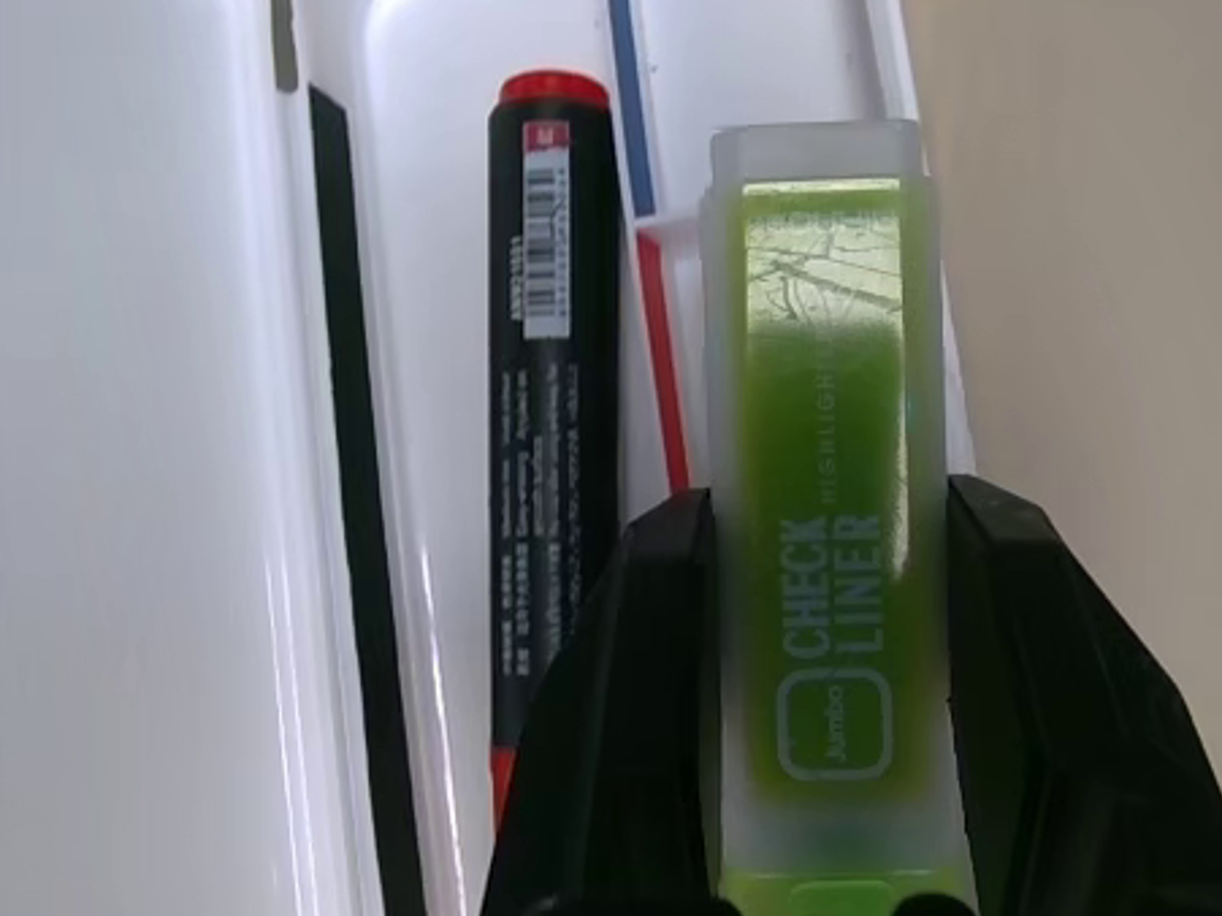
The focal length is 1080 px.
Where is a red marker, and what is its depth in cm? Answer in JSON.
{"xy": [545, 399], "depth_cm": 14.4}
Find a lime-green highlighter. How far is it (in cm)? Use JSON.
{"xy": [830, 448], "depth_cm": 10.9}
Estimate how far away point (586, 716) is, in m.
0.084
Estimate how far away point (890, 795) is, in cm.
11.1
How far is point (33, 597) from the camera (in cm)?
12.9
